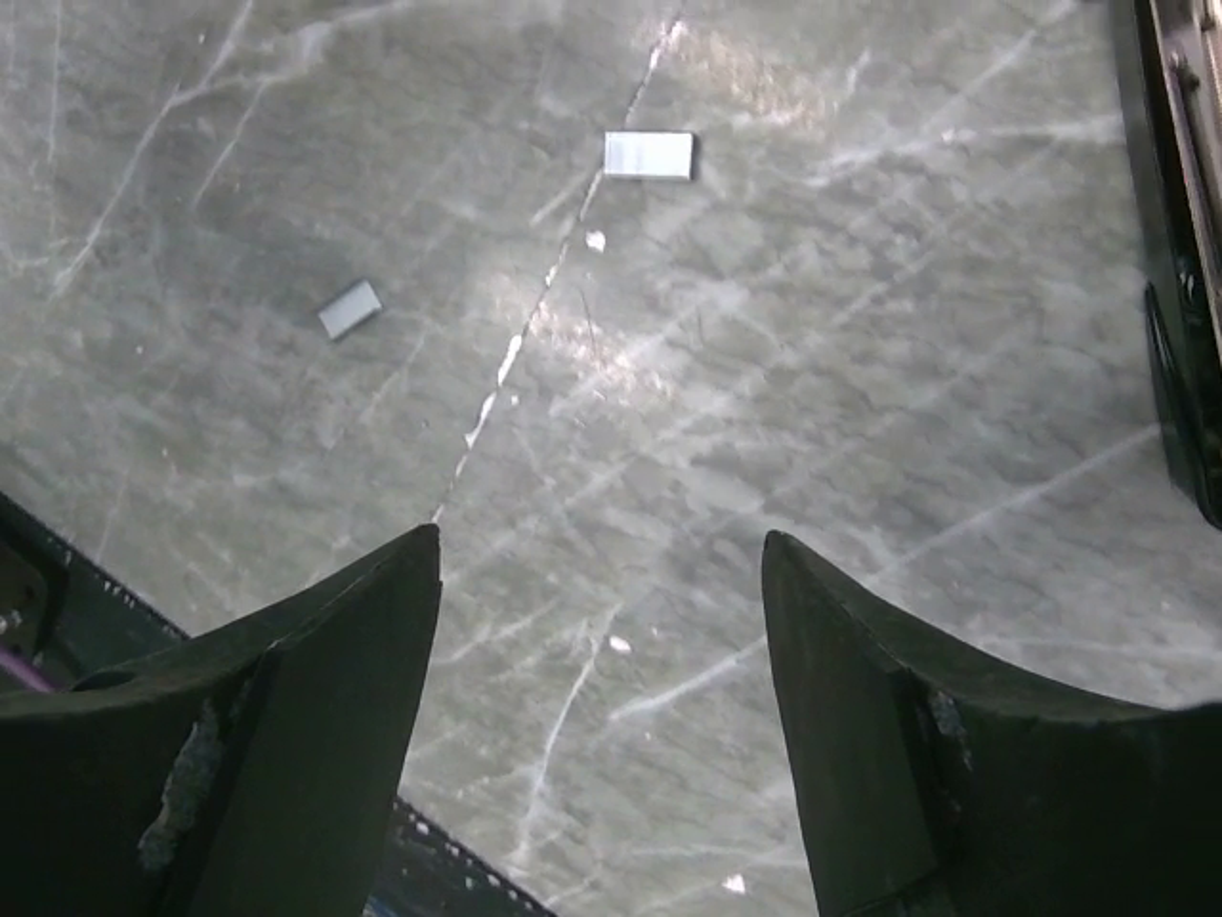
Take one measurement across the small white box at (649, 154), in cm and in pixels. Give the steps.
Physical span ≈ 2.6 cm
Edges: (606, 153), (692, 156)
Span in the image = √((692 - 606)² + (156 - 153)²) = 86 px
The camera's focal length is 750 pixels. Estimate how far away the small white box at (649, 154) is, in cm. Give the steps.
Depth = focal length · physical span / span in the image = 750 · 2.6 / 86 = 22.7 cm
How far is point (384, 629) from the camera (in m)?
0.12
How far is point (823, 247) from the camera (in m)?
0.22
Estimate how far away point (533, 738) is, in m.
0.30
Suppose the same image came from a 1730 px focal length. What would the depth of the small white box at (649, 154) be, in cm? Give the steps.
Depth = focal length · physical span / span in the image = 1730 · 2.6 / 86 = 52.3 cm
